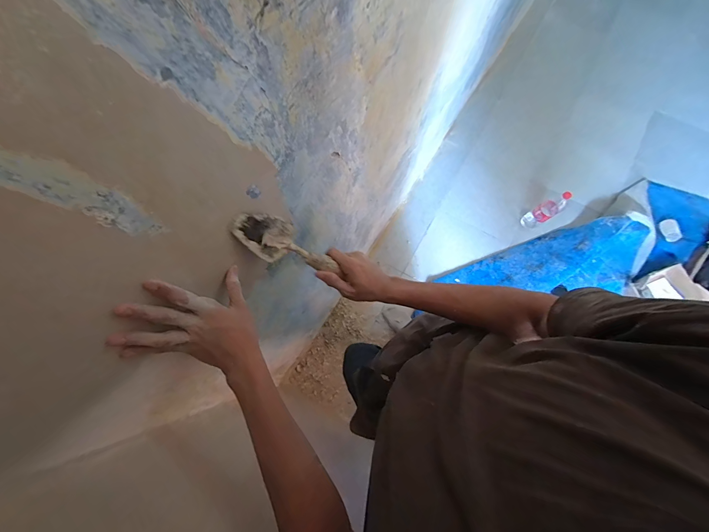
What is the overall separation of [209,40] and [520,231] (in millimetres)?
1602

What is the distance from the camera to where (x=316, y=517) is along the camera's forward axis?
34.1 cm

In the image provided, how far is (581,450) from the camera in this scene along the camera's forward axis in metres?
0.185

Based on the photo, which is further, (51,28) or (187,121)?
(187,121)

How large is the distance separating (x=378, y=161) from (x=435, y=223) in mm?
810

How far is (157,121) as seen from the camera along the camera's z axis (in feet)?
0.772

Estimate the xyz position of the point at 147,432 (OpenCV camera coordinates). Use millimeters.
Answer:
(-301, 242, 452)

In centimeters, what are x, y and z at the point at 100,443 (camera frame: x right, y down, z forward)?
(-31.5, 22.0, 38.6)

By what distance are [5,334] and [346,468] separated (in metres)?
0.827

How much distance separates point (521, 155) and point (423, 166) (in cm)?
64.5

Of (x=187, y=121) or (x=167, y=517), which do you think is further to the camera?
(x=167, y=517)

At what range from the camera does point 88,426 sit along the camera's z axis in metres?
0.386

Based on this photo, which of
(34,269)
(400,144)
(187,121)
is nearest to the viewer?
(187,121)

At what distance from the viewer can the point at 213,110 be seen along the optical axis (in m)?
0.271

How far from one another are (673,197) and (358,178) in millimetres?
1854

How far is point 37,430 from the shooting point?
33.6 centimetres

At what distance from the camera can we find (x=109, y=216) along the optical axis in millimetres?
239

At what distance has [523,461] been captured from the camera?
0.202 m

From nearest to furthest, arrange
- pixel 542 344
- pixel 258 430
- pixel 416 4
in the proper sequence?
pixel 542 344, pixel 258 430, pixel 416 4

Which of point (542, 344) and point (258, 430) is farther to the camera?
point (258, 430)

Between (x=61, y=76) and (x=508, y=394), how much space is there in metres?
0.359

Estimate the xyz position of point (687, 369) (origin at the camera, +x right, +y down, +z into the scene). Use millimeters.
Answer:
(199, 62, 186)

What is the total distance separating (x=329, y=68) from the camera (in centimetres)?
39.0
